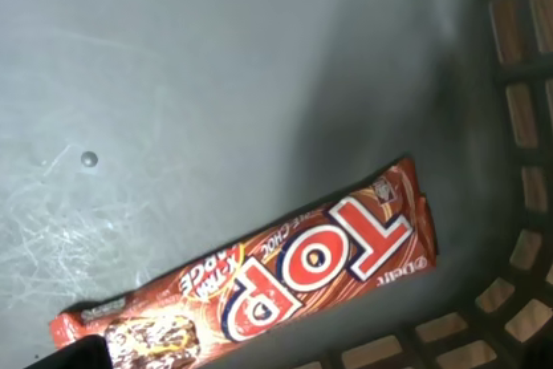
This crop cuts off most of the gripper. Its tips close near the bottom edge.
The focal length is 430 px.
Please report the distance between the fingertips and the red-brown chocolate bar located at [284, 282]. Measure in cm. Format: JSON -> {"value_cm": 9.7}
